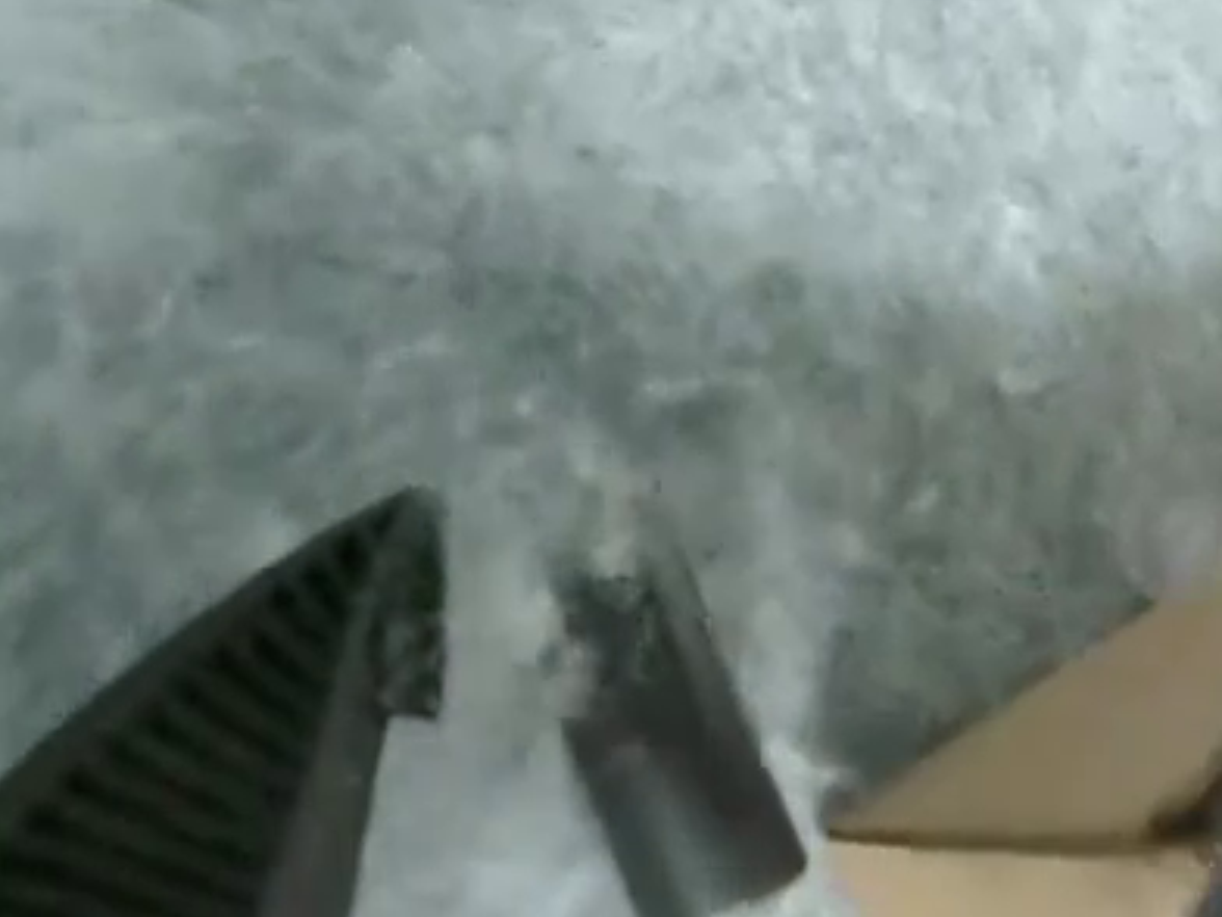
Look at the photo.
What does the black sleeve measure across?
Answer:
0.018 m
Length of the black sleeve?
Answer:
0.035 m
